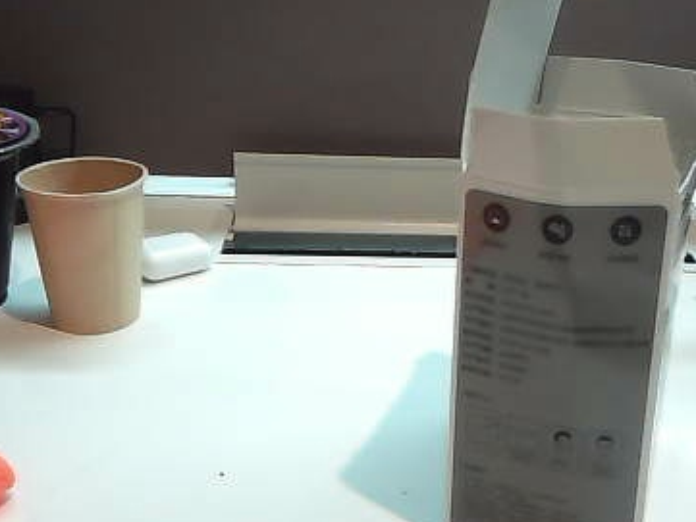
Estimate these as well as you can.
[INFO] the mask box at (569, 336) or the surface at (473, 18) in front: the mask box at (569, 336)
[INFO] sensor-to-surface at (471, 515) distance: 36.1 centimeters
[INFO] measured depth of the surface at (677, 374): 51.4 centimeters
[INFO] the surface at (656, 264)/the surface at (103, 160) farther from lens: the surface at (103, 160)
